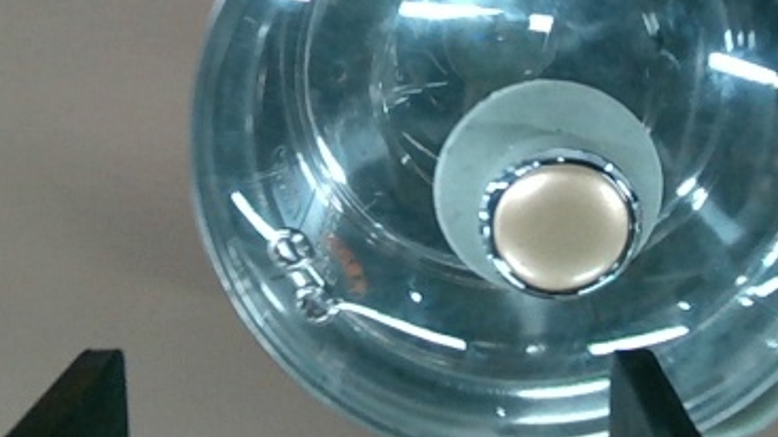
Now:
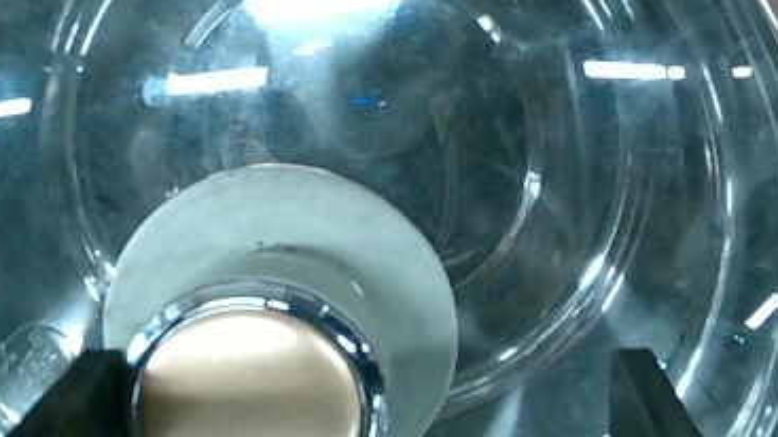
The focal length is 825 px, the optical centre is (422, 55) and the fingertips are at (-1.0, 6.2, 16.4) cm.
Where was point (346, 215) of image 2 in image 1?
[607, 113]
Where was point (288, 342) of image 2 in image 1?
[592, 183]
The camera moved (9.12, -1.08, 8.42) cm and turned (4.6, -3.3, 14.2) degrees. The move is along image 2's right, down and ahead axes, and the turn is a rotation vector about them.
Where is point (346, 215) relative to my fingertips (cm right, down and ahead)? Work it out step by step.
Match in image 1: (607, 113)
Lens distortion: small
Without the rotation = (607, 113) rotated by (-4.6, 3.3, -14.2) degrees = (676, 126)
Shift in x = 676 - 346 = 330 px
Pixels from centre = 676 - 422 = 254 px
Depth = (focal length * move right - pixels from centre * move ahead) / shift = (825 * 9.12 - 254 * 8.42) / 330 = (7524 - 2138.68) / 330 = 5385.32 / 330 = 16.3 cm
Right of the camera = (x - centre x) * depth / focal length = (346 - 422) * 16.3 / 825 = -1.5 cm
Down from the camera = (y - centre y) * depth / focal length = (215 - 55) * 16.3 / 825 = 3.2 cm
Offset = (right, down, depth) - fingertips = (-1.5, 3.2, 16.3) - (-1.0, 6.2, 16.4) = (-0.5, -3.0, -0.1) cm
Would closing now pinch that exact spot? no
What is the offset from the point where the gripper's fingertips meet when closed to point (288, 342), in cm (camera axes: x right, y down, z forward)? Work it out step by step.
Match in image 1: (592, 183)
Lens distortion: small
Without the rotation = (592, 183) rotated by (-4.6, 3.3, -14.2) degrees = (680, 200)
Shift in x = 680 - 288 = 392 px
Pixels from centre = 680 - 422 = 258 px
Depth = (focal length * move right - pixels from centre * move ahead) / shift = (825 * 9.12 - 258 * 8.42) / 392 = (7524 - 2172.36) / 392 = 5351.64 / 392 = 13.7 cm
Right of the camera = (x - centre x) * depth / focal length = (288 - 422) * 13.7 / 825 = -2.2 cm
Down from the camera = (y - centre y) * depth / focal length = (342 - 55) * 13.7 / 825 = 4.8 cm
Offset = (right, down, depth) - fingertips = (-2.2, 4.8, 13.7) - (-1.0, 6.2, 16.4) = (-1.2, -1.4, -2.7) cm
Would closing now pinch that exact spot? maybe
